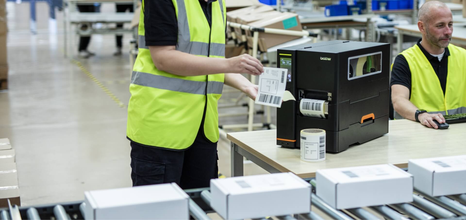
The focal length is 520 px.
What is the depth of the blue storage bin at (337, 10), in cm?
632.8
